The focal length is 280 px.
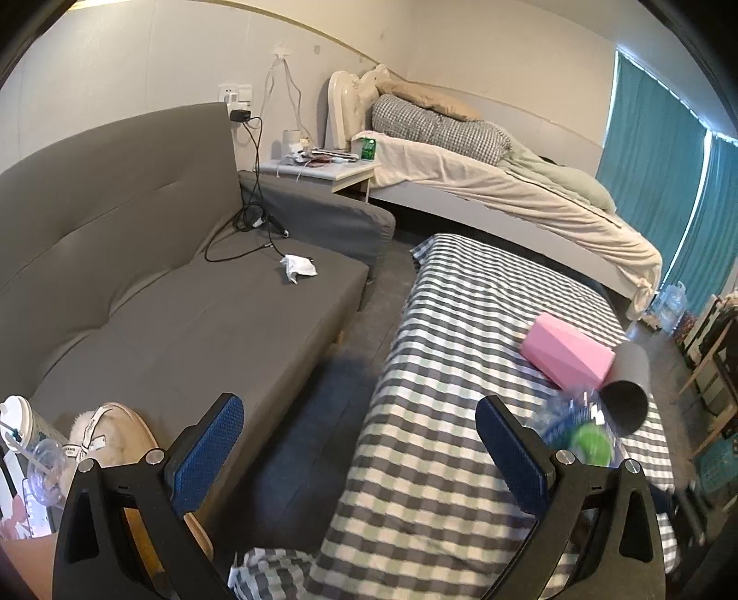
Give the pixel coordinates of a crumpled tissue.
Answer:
(298, 268)

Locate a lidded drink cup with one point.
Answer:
(28, 425)

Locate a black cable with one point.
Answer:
(249, 222)

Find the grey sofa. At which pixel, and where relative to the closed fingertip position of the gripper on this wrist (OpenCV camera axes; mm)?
(162, 296), offset (-472, -82, 435)

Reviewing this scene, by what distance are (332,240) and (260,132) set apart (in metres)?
0.63

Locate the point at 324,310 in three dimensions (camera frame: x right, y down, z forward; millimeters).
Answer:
(-73, -11, 607)

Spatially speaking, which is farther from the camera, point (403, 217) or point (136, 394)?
point (403, 217)

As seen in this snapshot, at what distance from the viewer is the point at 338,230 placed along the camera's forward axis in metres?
0.79

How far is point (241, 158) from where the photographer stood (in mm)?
883

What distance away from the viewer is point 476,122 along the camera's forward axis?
1.29 meters

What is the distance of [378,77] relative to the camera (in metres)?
1.45

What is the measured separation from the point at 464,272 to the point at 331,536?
0.36m

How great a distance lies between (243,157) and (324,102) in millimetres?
675

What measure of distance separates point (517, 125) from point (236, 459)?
3043 millimetres

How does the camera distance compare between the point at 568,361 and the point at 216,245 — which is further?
the point at 216,245

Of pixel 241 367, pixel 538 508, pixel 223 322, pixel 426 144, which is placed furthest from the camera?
pixel 426 144

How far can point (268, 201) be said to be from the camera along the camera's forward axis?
0.81 meters

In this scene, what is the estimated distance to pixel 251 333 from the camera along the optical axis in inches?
20.68

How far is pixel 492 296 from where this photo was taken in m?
0.35

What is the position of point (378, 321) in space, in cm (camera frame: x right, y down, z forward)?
(7.5, 2.1, 103.1)

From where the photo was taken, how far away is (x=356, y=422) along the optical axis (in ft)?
2.35
